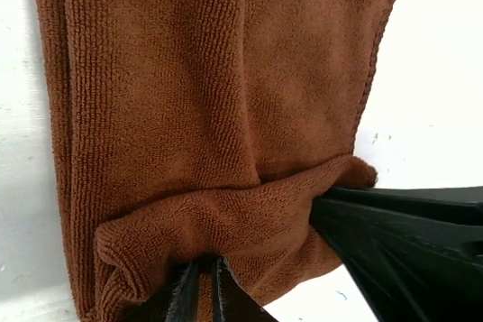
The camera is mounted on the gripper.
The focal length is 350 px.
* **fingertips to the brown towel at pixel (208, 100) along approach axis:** 1.0 inches.
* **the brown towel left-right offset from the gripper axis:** Right 0.1 inches.
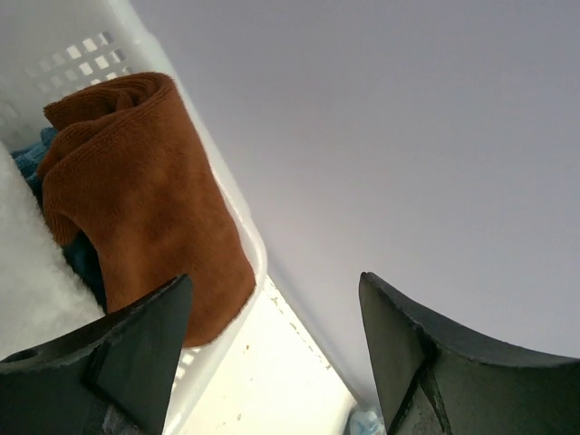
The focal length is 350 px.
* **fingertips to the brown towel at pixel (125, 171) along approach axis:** 1.7 inches.
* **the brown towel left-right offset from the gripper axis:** Left 2.7 inches.
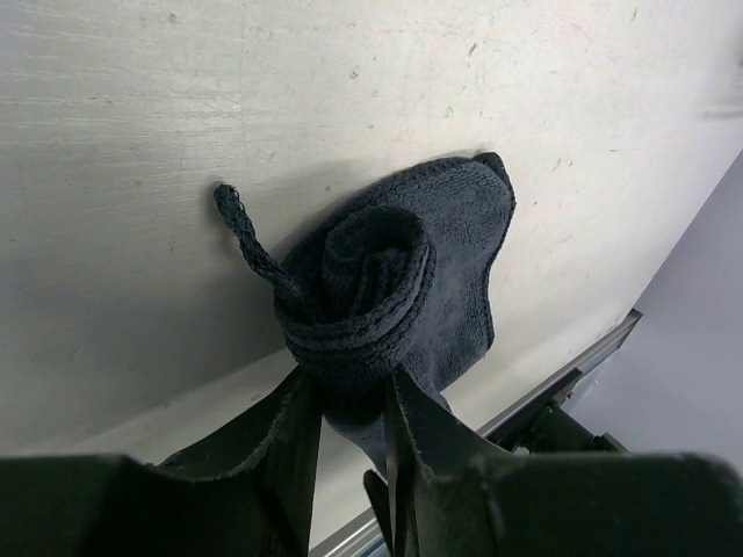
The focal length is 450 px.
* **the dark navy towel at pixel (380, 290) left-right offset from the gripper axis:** Right 0.3 inches.
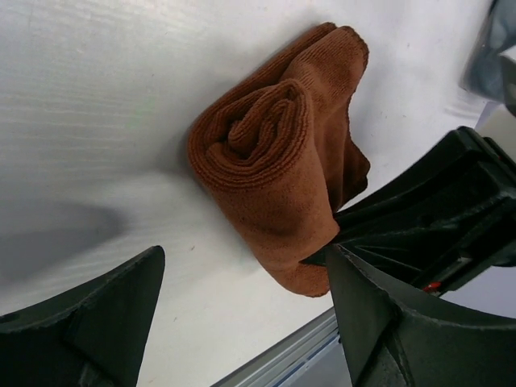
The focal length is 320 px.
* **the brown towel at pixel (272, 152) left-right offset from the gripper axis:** Right 0.5 inches.
